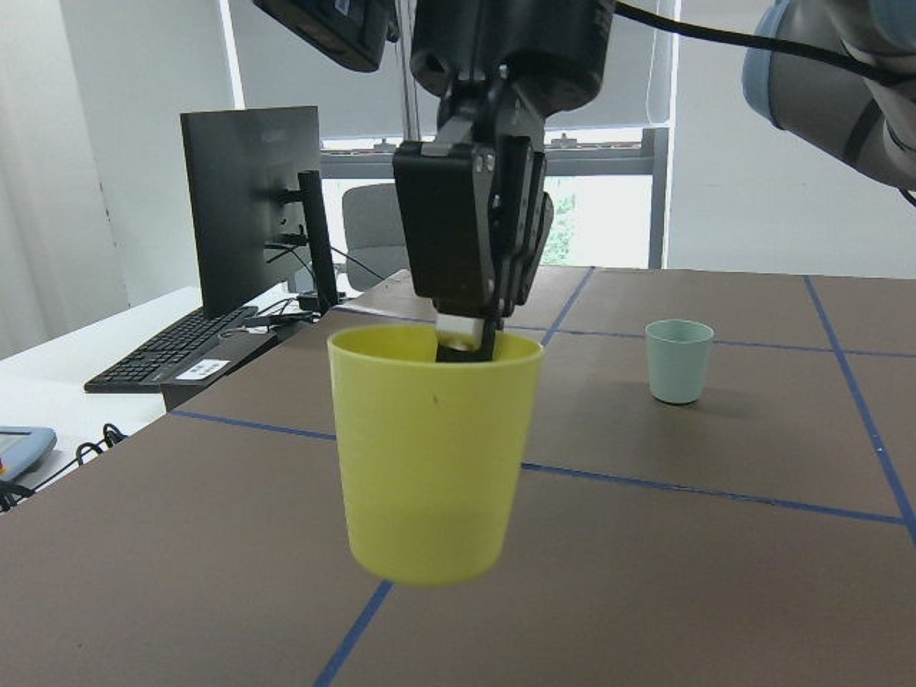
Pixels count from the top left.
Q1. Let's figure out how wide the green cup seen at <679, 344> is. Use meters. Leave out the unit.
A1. 0.066

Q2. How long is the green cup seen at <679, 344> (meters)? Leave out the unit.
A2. 0.106

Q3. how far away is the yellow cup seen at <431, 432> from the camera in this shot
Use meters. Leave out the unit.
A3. 0.239

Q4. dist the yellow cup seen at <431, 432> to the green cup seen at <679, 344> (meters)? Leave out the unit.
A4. 0.588

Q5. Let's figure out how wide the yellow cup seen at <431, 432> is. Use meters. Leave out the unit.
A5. 0.072

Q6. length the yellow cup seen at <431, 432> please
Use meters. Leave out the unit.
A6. 0.103

